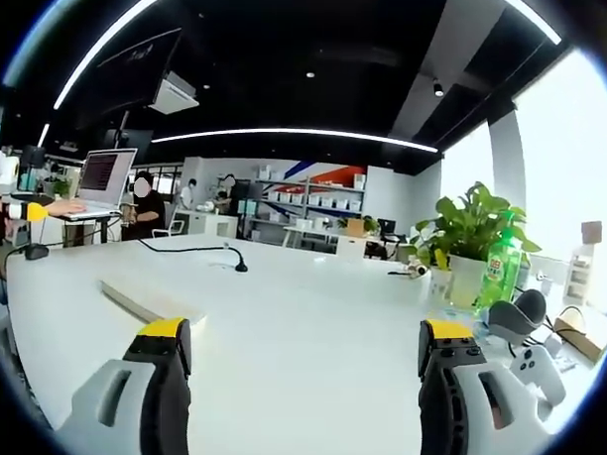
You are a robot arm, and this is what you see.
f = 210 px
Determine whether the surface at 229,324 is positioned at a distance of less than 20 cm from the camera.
Nope.
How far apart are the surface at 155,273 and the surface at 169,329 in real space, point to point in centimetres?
44.0 cm.
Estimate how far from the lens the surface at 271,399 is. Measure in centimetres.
14.9 cm.
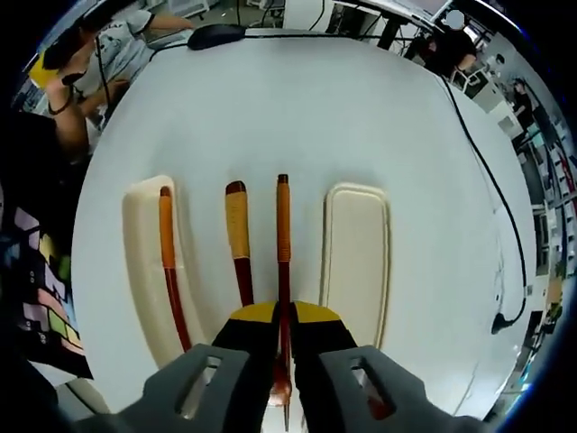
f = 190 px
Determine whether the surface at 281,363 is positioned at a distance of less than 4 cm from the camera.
Nope.
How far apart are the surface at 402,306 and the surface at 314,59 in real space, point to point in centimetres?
30.6 cm.
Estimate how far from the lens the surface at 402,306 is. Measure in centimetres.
12.3 cm.
